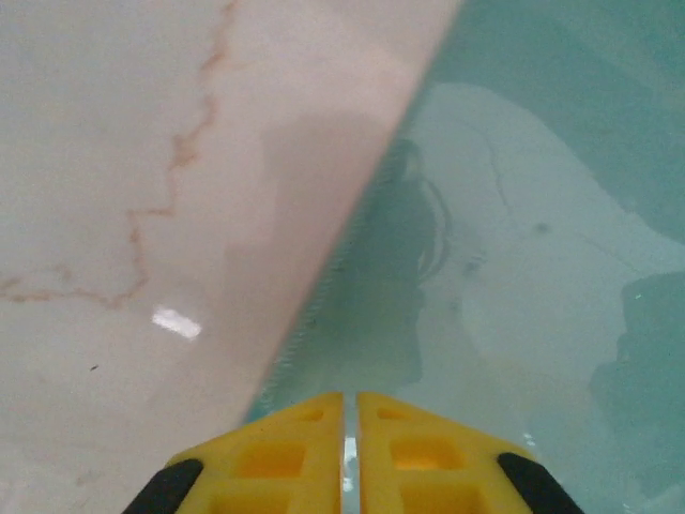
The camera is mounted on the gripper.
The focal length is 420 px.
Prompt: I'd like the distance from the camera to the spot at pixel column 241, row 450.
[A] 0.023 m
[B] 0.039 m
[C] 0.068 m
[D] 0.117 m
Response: C

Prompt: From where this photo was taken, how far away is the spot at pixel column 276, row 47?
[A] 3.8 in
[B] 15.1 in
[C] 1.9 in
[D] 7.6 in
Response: A

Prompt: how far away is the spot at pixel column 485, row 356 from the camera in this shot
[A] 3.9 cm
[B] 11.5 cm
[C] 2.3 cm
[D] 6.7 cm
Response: B

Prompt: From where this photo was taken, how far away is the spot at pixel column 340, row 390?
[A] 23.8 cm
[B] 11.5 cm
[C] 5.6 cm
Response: B

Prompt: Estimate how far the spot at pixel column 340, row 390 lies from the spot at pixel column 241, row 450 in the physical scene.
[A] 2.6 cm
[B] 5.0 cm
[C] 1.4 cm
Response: B

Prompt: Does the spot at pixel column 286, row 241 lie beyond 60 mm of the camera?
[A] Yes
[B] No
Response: A

